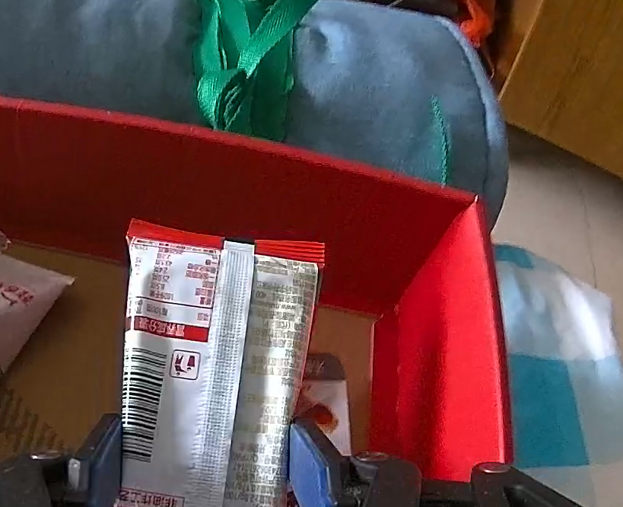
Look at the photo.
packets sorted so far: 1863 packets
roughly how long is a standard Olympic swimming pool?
50 metres
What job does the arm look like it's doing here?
Picking or placing packets in a box
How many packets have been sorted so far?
1863 packets have been sorted so far.
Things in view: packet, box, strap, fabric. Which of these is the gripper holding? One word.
Packet
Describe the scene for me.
A gripper is holding the back of a white and red snack-style packet with a barcode over an open red cardboard box. A couple of other packets are partly visible in the box. Behind it is a blue-grey fabric item with green straps, and a blue and white checked fabric is off to the right.
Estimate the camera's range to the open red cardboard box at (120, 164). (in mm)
191 mm or so.
